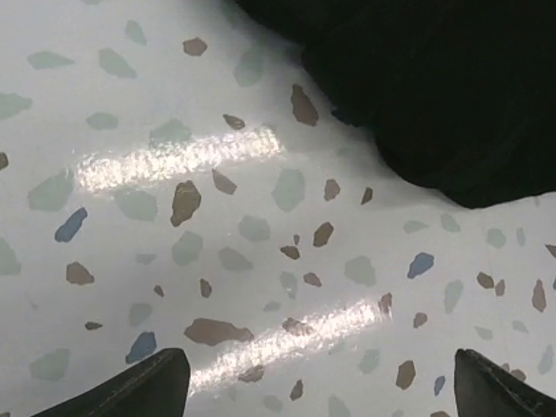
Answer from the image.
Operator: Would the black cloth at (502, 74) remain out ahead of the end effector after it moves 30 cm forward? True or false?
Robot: False.
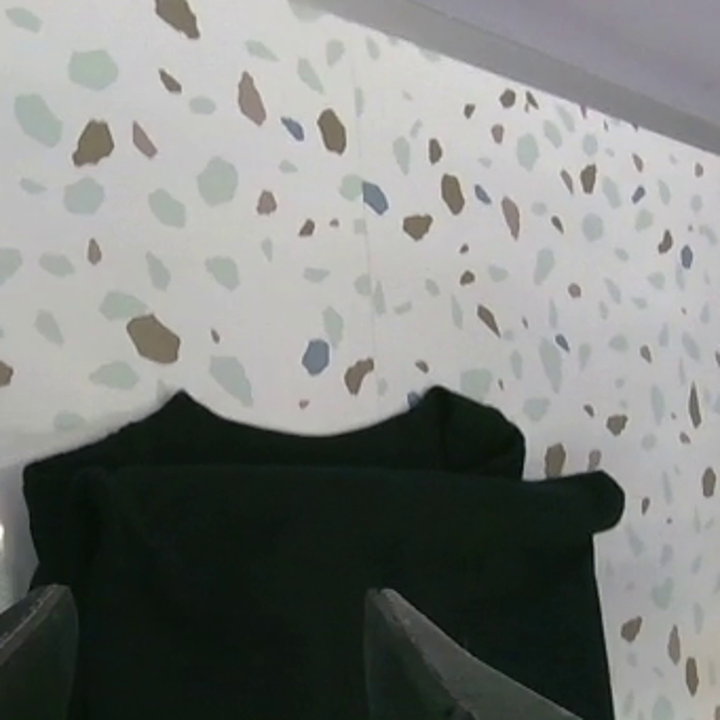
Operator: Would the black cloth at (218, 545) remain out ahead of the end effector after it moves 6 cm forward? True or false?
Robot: True.
